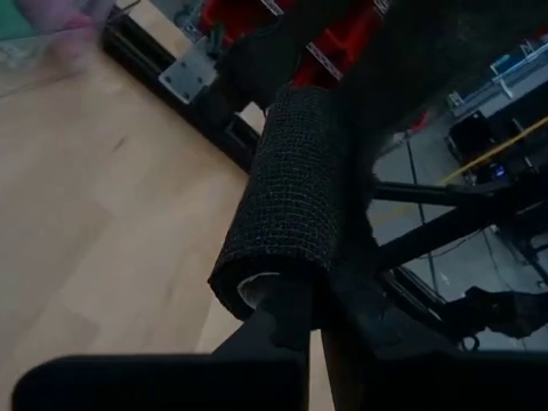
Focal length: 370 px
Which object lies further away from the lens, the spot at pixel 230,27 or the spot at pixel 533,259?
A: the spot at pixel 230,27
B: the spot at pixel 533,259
B
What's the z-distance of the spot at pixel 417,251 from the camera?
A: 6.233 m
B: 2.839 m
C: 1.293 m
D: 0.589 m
D
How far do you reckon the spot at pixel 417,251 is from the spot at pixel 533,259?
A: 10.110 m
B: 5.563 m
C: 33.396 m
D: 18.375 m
B
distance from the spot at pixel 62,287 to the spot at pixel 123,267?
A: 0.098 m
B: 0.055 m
B
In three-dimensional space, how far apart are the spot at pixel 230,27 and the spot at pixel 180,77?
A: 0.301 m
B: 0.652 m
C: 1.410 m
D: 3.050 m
C
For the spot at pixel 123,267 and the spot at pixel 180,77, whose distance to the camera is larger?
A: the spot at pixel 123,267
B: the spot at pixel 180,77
B
